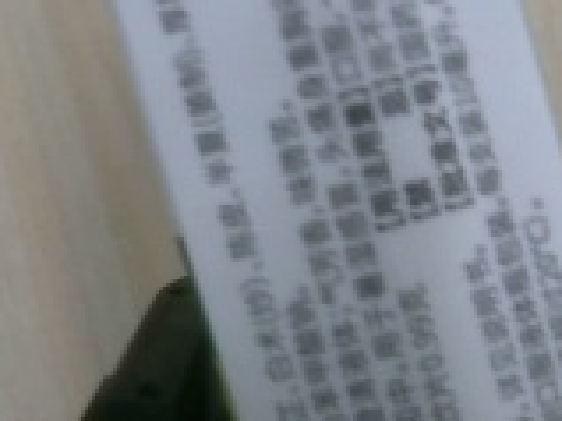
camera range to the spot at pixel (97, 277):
15 cm.
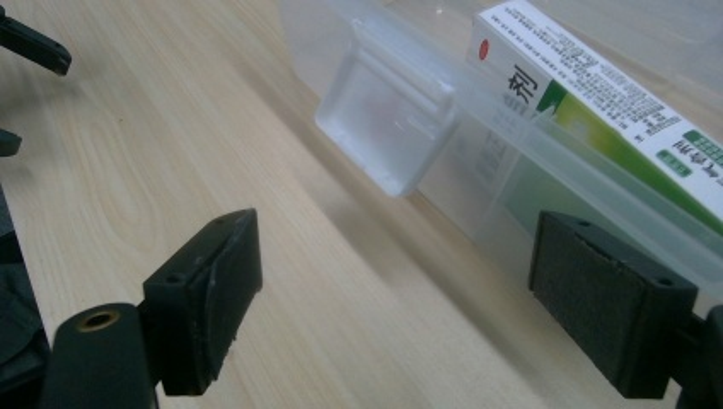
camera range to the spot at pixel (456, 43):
31 cm.
